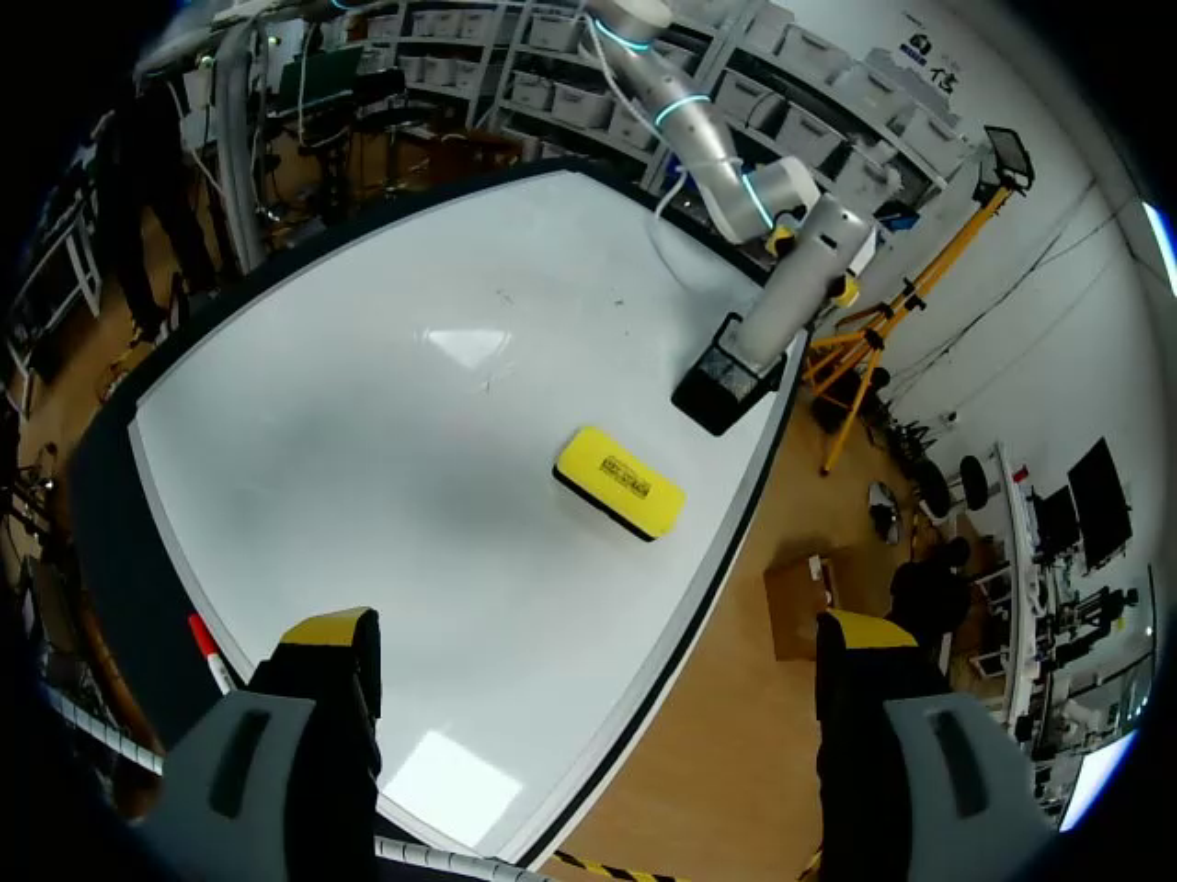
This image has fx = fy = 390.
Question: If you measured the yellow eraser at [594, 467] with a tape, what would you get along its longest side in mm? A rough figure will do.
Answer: Approximately 111 mm.

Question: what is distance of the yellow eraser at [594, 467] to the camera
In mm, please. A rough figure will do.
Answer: Roughly 318 mm from the viewpoint.

